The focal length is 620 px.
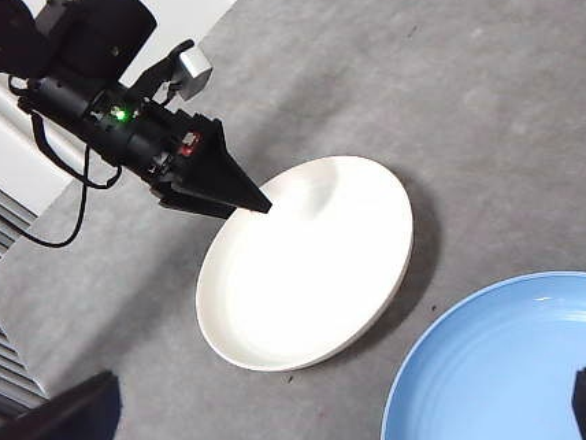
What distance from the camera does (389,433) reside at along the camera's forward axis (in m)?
0.37

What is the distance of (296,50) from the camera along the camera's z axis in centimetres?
72.3

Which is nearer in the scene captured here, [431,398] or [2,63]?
[431,398]

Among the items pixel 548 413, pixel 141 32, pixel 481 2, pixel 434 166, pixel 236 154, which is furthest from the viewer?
pixel 236 154

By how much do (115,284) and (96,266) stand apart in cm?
4.7

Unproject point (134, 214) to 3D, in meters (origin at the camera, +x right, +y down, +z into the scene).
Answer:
(-0.174, -0.006, 0.701)

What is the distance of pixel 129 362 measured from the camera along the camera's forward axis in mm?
568

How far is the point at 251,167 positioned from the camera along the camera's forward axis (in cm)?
64.0

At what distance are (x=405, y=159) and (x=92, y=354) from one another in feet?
1.14

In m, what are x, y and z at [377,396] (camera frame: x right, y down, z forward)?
(0.057, 0.121, 0.415)

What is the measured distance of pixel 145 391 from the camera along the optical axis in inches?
21.12

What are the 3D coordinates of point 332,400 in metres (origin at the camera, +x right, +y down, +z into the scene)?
(0.027, 0.128, 0.432)

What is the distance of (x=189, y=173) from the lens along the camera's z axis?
0.45 meters

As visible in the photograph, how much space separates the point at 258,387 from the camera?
47.5 centimetres

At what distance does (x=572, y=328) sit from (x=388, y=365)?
12.6 cm

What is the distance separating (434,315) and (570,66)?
0.24 metres

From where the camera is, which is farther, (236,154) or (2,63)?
(236,154)

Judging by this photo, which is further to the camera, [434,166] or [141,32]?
[434,166]

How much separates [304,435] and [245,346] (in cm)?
8.8

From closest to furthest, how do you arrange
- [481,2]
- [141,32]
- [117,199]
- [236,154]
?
1. [141,32]
2. [481,2]
3. [236,154]
4. [117,199]

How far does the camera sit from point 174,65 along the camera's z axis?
0.48 m

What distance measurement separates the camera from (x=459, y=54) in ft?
1.87

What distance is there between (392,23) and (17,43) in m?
0.38
